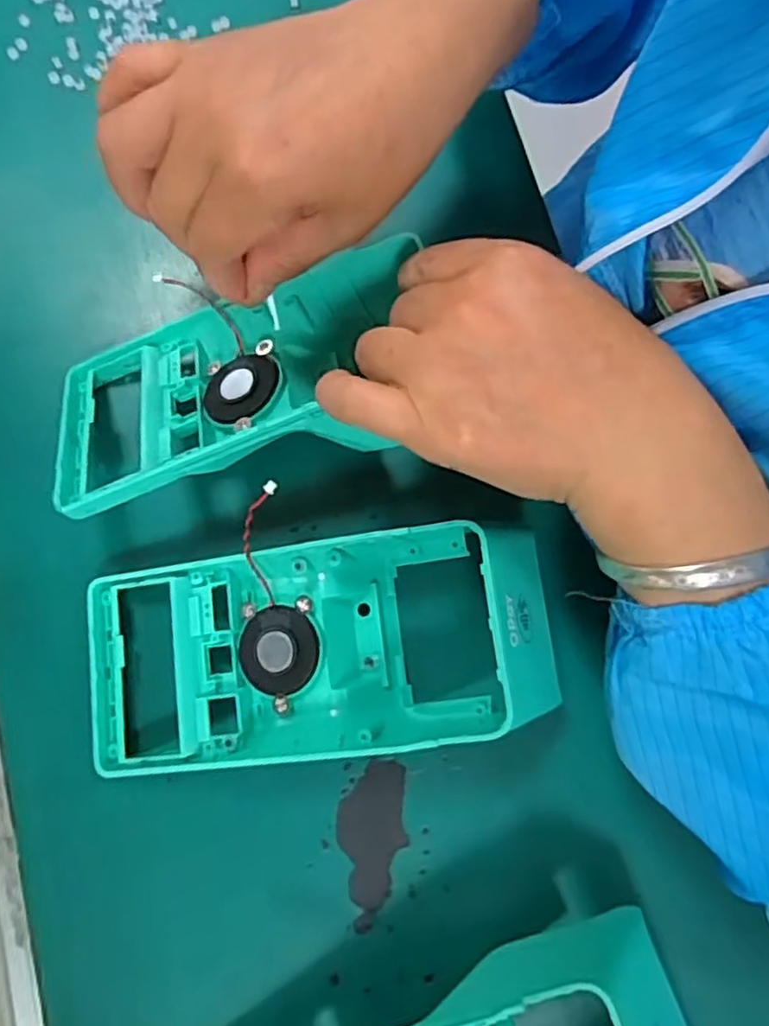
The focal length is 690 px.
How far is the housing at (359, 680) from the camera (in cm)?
27.7
